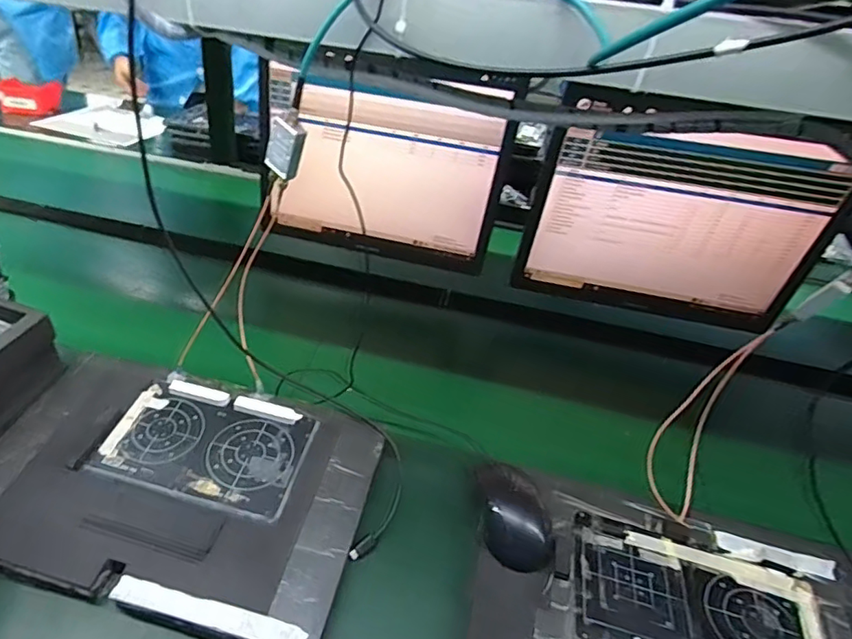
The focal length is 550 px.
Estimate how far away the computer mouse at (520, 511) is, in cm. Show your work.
Edge pixels: (509, 465), (522, 573)
Real size: about 10.9 cm
Size in pixels = sqrt((522 - 509)^2 + (573 - 465)^2) = 109 px
Distance from the camera = focal length * real size / size in pixels = 550 * 10.9 / 109 = 55.0 cm
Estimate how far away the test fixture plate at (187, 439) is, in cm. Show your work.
Edge pixels: (119, 419), (297, 472)
Real size: about 20.0 cm
Size in pixels = sqrt((297 - 119)^2 + (472 - 419)^2) = 186 px
Distance from the camera = focal length * real size / size in pixels = 550 * 20.0 / 186 = 59.1 cm
